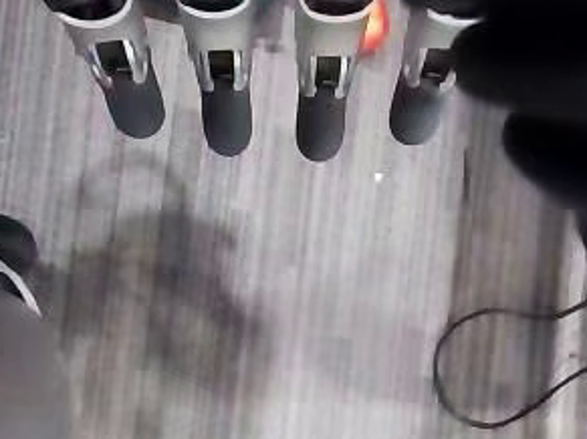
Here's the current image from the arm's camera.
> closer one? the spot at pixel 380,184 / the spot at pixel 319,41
the spot at pixel 319,41
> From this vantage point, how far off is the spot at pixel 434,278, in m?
0.718 m
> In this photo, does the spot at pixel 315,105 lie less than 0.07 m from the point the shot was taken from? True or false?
false
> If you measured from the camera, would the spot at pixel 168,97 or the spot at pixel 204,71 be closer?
the spot at pixel 204,71
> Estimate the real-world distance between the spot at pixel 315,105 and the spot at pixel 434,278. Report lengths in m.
0.582 m
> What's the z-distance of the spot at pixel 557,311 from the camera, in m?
0.778 m
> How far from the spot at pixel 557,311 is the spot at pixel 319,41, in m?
0.734 m
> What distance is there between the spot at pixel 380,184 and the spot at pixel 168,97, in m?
0.248 m
